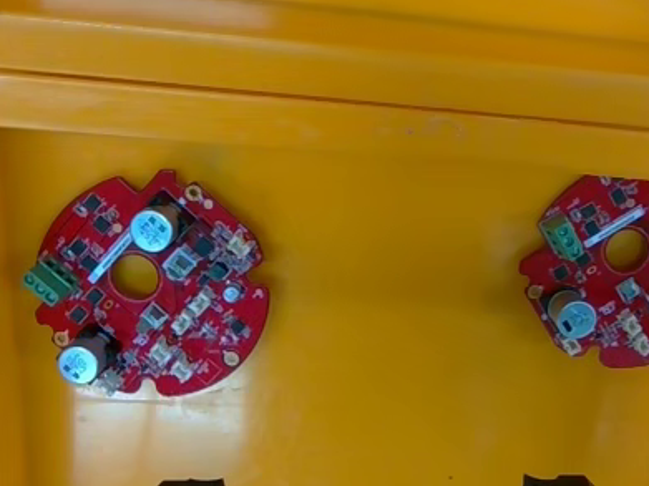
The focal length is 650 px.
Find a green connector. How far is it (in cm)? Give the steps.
Position in the image: (50, 282)
Endpoints: (35, 266), (66, 297)
Size in pixels = sqrt((66 - 35)^2 + (297 - 266)^2) = 44 px
True size ≈ 1.6 cm
Depth = focal length * true size / size in pixels = 650 * 1.6 / 44 = 23.6 cm
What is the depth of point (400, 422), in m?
0.301
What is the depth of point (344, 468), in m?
0.307
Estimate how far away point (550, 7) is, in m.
0.244
